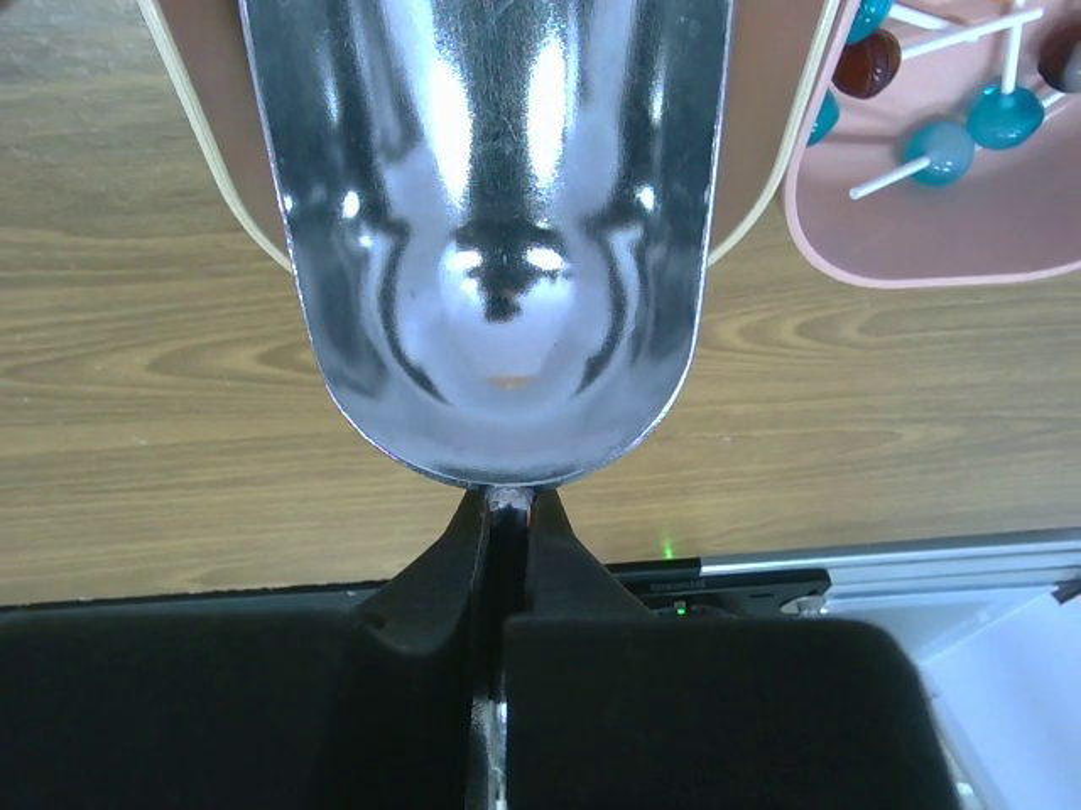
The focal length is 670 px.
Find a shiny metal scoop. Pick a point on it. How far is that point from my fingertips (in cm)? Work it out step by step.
Where the fingertips would meet: at (517, 496), depth ≈ 14.9 cm
Shiny metal scoop: at (494, 164), depth ≈ 9.2 cm
Ahead = object depth - fingertip depth = 9.2 - 14.9 = -5.7 cm
Right of the fingertips ≈ -0.1 cm
Down from the fingertips ≈ -5.4 cm
Straight-line distance = √(ahead² + right² + down²) = √((-5.7)² + (-0.1)² + (-5.4)²) = 7.9 cm
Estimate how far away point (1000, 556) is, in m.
0.43
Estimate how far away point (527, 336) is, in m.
0.10
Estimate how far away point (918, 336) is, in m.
0.24
